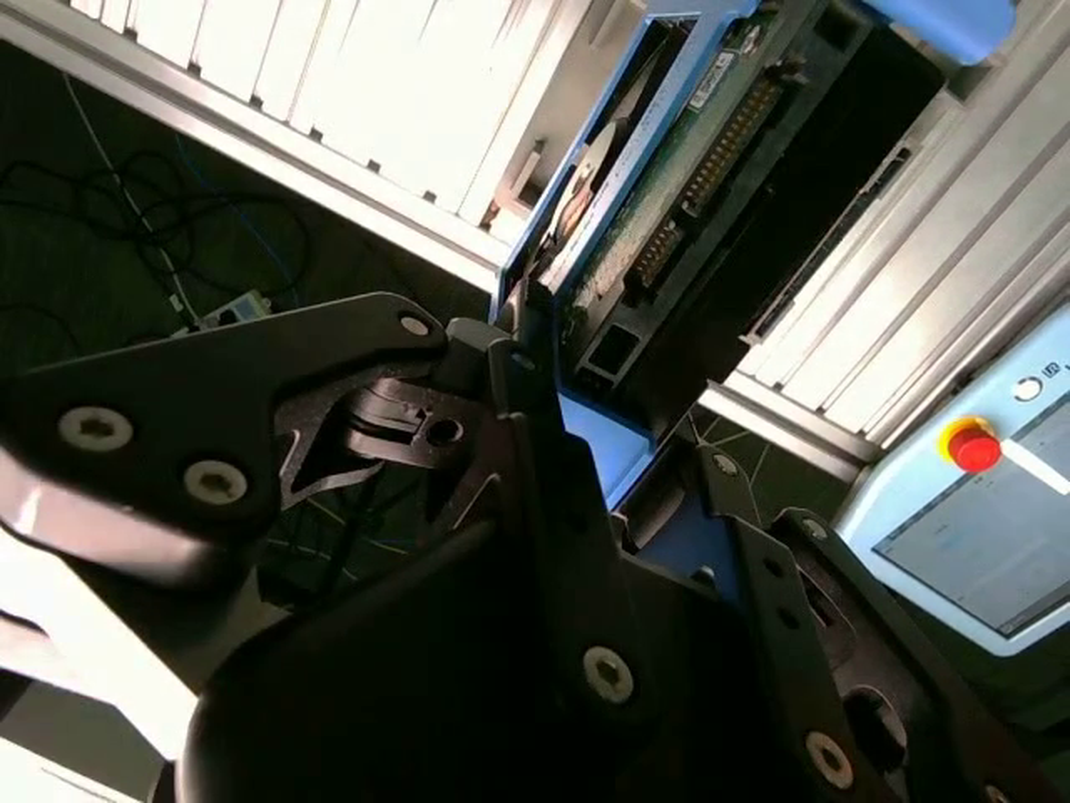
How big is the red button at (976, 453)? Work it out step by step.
Actual span ≈ 3.0 cm
Opposite edges: (964, 429), (985, 469)
Span in the image = √((985 − 964)² + (469 − 429)²) = 45 px
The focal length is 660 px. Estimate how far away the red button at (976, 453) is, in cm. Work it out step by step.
Depth = focal length × actual span ÷ span in the image = 660 × 3.0 ÷ 45 = 44.0 cm
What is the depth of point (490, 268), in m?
0.454
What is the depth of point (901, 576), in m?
0.518
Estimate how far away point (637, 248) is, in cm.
13.1
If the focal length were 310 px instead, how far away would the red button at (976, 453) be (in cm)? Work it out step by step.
Depth = focal length × actual span ÷ span in the image = 310 × 3.0 ÷ 45 = 20.7 cm
